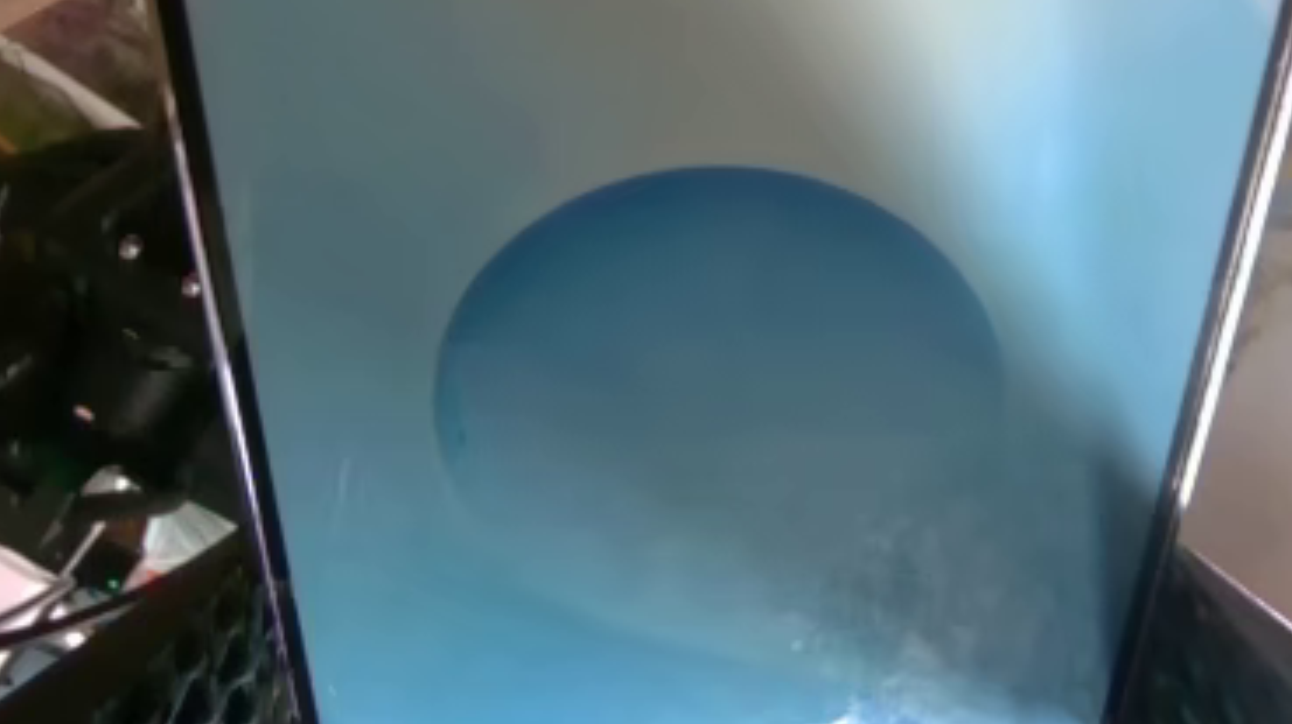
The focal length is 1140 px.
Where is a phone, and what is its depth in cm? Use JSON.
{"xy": [733, 50], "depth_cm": 7.2}
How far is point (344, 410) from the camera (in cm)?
8.2
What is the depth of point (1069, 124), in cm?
7.4
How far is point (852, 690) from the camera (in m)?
0.09
